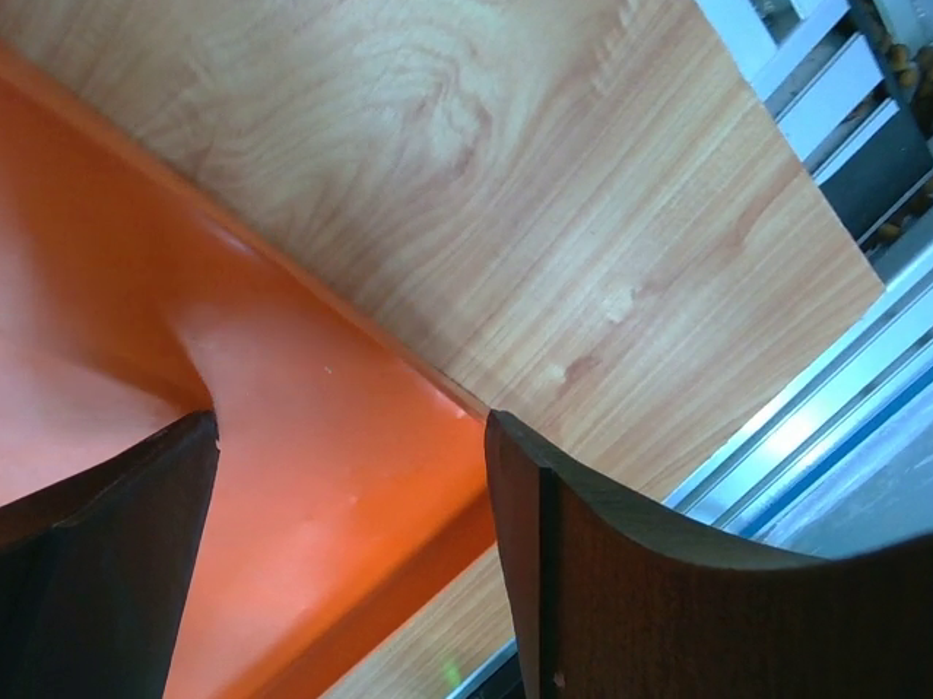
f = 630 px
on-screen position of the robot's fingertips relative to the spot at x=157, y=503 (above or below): Above.
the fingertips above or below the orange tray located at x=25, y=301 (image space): Below.
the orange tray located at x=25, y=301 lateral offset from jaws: 6.4 centimetres left.
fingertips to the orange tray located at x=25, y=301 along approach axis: 0.6 centimetres.
